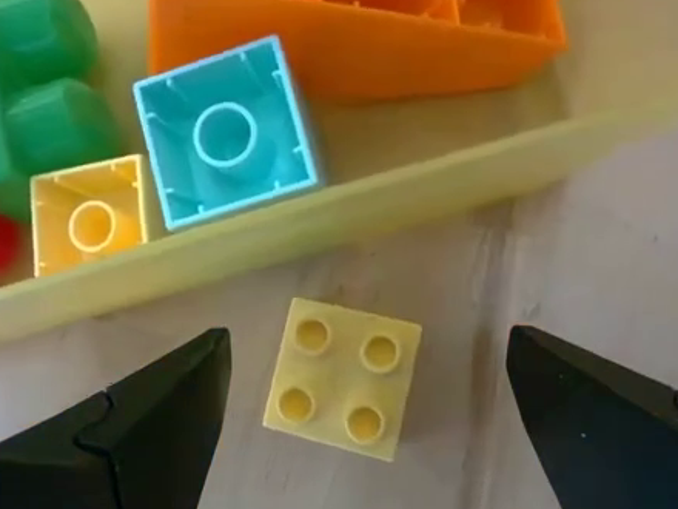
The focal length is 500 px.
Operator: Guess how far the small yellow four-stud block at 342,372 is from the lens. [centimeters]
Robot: 12 cm
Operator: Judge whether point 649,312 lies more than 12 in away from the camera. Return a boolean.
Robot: false
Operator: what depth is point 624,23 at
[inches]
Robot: 6 in
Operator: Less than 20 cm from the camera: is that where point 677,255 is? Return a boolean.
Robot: true
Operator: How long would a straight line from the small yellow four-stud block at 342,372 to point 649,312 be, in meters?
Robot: 0.08 m
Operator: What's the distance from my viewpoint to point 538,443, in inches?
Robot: 4 in
